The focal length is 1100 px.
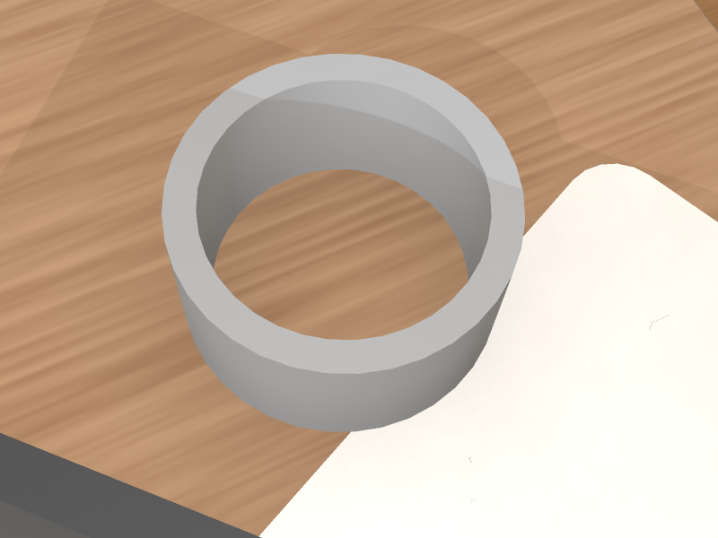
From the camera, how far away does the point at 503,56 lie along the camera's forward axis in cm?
36.5

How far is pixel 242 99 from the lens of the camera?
29.7 centimetres

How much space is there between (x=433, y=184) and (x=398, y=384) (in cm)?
7.6

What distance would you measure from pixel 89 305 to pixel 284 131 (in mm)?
76

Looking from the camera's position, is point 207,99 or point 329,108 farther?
point 207,99

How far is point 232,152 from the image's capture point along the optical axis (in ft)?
1.001

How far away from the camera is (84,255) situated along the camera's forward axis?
32.9 cm

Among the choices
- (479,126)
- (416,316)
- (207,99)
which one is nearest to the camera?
(479,126)

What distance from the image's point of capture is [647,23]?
0.372 metres

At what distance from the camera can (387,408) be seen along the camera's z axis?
0.294m

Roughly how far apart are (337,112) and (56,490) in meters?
0.201

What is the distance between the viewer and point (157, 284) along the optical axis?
326 mm

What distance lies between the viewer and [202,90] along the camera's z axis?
0.355 metres

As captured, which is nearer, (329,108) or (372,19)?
(329,108)

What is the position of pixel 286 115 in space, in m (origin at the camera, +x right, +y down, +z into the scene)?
(-0.020, -0.043, 0.310)

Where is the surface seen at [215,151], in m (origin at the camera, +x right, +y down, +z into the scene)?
(-0.038, -0.031, 0.294)

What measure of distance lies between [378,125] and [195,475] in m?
0.111

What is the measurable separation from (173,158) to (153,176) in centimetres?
5.5

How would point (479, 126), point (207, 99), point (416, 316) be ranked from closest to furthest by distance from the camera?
point (479, 126)
point (416, 316)
point (207, 99)

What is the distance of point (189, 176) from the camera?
0.939 feet

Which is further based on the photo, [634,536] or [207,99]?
[207,99]

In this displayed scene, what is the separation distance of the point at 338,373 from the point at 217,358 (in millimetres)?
44

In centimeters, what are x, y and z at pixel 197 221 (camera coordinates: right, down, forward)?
(-4.1, -1.2, 28.1)
